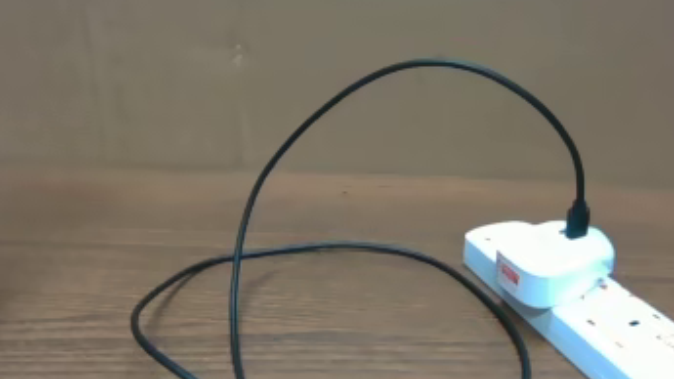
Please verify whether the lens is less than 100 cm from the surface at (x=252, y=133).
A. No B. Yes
B.
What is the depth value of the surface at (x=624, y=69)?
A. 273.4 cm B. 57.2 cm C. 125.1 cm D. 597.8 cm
B.
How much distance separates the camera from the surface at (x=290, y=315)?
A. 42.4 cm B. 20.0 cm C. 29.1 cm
A.
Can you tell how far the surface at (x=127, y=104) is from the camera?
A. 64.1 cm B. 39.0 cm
A.
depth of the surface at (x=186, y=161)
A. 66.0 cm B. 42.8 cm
A.
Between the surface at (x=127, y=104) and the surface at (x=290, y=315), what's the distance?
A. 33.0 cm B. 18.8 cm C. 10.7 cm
A.
